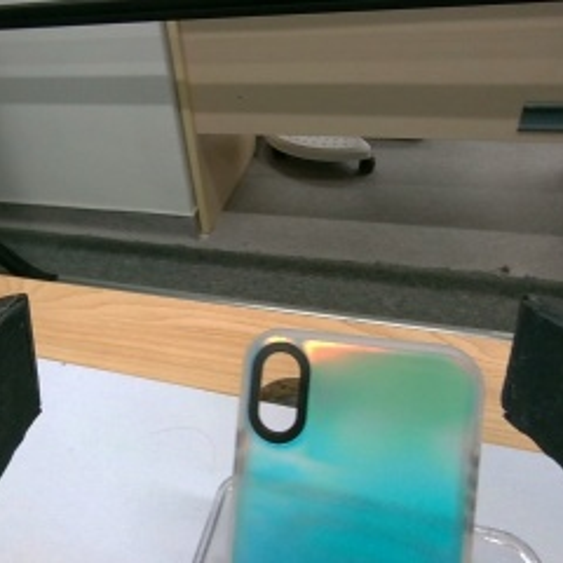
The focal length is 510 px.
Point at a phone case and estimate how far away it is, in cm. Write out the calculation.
Location: (357, 477)
Endpoints: (237, 445), (478, 458)
Size in pixels = sqrt((478 - 237)^2 + (458 - 445)^2) = 241 px
True size: about 7.3 cm
Distance from the camera = focal length * true size / size in pixels = 510 * 7.3 / 241 = 15.4 cm
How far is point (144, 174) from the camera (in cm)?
149.0
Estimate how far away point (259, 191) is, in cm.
176.7
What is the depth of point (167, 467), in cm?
26.6
